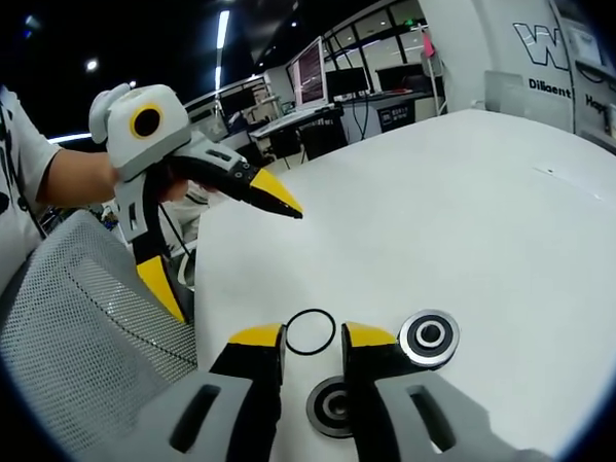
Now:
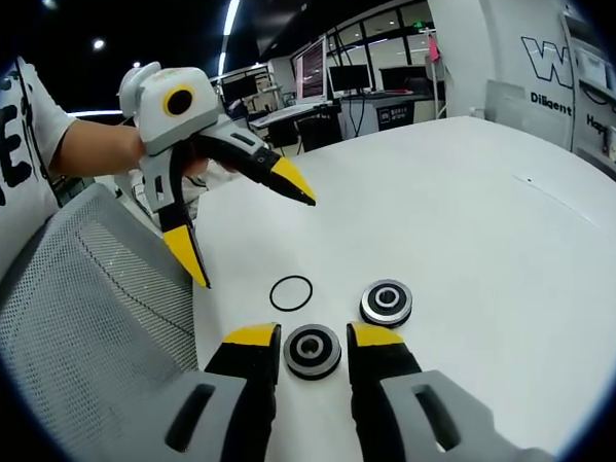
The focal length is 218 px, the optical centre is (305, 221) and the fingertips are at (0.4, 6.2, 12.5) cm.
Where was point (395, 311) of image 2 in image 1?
[439, 351]
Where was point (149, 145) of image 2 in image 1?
[122, 171]
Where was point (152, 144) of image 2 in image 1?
[125, 169]
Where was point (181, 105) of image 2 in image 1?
[149, 125]
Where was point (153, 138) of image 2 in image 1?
[124, 163]
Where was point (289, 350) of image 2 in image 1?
[313, 408]
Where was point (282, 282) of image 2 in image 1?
[297, 317]
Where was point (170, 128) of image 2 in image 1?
[141, 150]
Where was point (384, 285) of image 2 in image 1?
[426, 318]
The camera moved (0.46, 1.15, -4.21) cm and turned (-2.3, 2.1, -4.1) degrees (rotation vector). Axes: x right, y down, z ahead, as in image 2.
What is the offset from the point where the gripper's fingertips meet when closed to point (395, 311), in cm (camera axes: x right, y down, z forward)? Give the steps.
Match in image 1: (439, 351)
Lens distortion: too large to triangulate
Depth ≈ 14.4 cm
Right of the camera ≈ 6.7 cm
Down from the camera ≈ 6.7 cm
Offset = (right, down, depth) − fingertips = (6.7, 6.7, 14.4) − (0.4, 6.2, 12.5) = (6.3, 0.5, 1.9) cm
If I closed now, would that point be between the fingertips? no
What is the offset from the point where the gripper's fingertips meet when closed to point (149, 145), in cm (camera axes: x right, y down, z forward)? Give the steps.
Match in image 1: (122, 171)
Lens distortion: too large to triangulate
Depth ≈ 13.9 cm
Right of the camera ≈ -13.0 cm
Down from the camera ≈ -6.3 cm
Offset = (right, down, depth) − fingertips = (-13.0, -6.3, 13.9) − (0.4, 6.2, 12.5) = (-13.4, -12.5, 1.4) cm
If I closed now, would that point be between the fingertips? no
